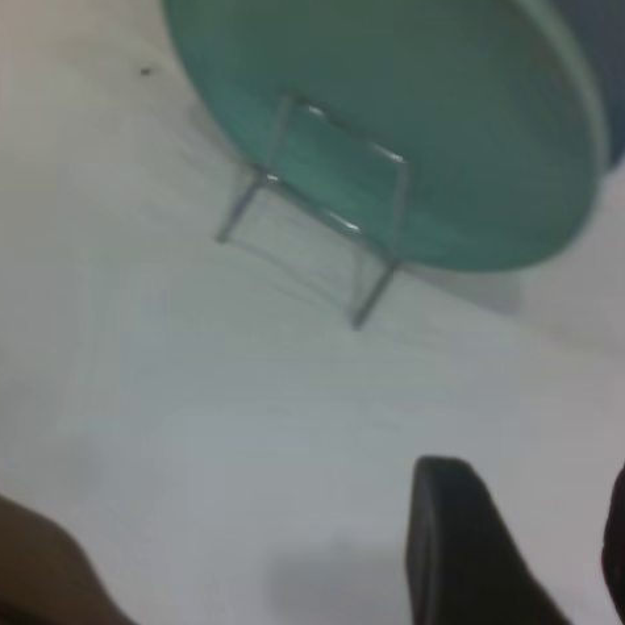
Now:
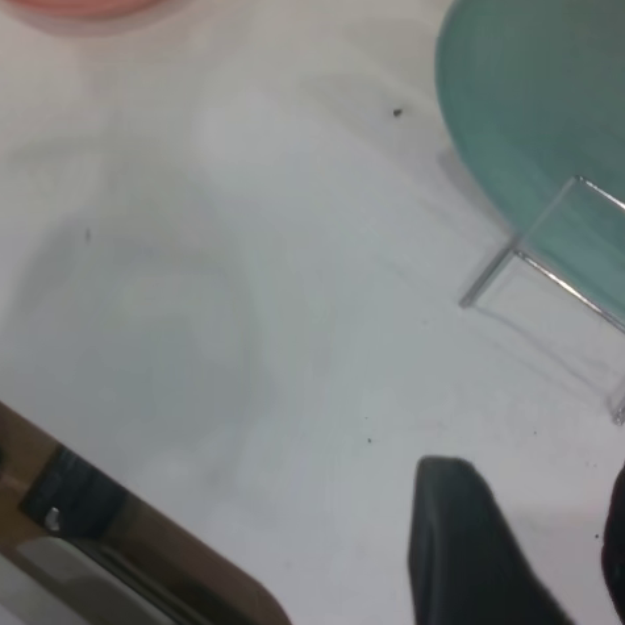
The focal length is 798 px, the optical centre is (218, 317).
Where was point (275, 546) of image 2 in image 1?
[67, 487]
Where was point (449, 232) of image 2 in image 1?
[201, 175]
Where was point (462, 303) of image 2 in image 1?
[219, 239]
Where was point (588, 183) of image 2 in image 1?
[306, 111]
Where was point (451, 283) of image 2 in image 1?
[208, 221]
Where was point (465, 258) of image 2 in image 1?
[217, 198]
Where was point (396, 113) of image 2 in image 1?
[143, 73]
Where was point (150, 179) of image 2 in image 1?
out of view
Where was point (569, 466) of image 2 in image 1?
[322, 370]
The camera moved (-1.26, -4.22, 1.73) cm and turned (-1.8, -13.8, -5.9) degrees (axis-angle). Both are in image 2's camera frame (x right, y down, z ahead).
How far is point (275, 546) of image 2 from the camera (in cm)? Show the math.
In image 1: (67, 487)
Lens distortion: small
Corrected for the turn = (67, 487) rotated by (1.8, 13.8, 5.9) degrees = (246, 452)
Parallax in y = 452 - 546 = -94 px
Pixels from centre = 452 - 317 = 135 px
Depth = (focal length * move down - pixels from centre * move ahead) / parallax = (798 * (-4.22) - 135 * 1.73) / (-94) = (-3367.56 - 233.55) / (-94) = -3601.11 / (-94) = 38.3 cm
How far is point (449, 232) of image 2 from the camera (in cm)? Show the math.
In image 1: (201, 175)
Lens distortion: small
Corrected for the turn = (201, 175) rotated by (1.8, 13.8, 5.9) degrees = (413, 154)
Parallax in y = 154 - 232 = -78 px
Pixels from centre = 154 - 317 = -163 px
Depth = (focal length * move down - pixels from centre * move ahead) / parallax = (798 * (-4.22) - (-163) * 1.73) / (-78) = (-3367.56 - (-281.99)) / (-78) = -3085.57 / (-78) = 39.6 cm
